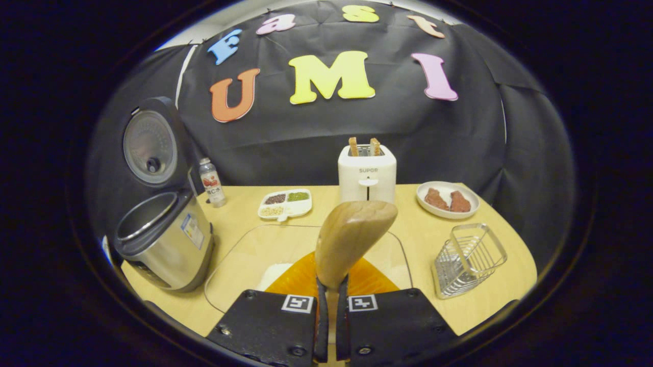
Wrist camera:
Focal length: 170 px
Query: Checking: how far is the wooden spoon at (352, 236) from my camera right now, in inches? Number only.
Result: 2.6
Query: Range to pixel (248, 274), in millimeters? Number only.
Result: 226
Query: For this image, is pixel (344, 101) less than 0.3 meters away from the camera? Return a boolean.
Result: False
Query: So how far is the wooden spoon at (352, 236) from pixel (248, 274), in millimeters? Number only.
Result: 265
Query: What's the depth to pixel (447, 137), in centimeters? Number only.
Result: 55.4
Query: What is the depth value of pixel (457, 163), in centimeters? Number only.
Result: 59.1
